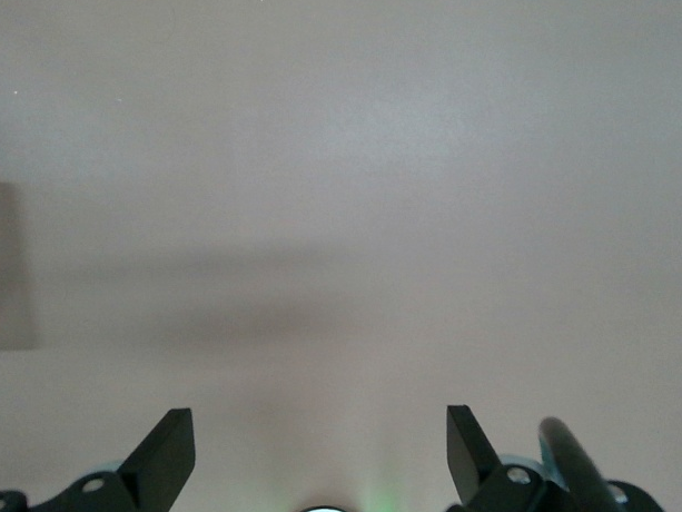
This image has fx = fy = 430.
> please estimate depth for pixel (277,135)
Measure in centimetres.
60.8 cm
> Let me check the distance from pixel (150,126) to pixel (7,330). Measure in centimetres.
38.0 cm
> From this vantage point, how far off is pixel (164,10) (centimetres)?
57.8 cm
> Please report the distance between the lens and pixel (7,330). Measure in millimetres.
652 mm
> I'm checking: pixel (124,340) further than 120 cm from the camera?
No
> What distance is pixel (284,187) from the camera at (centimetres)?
62.1 cm
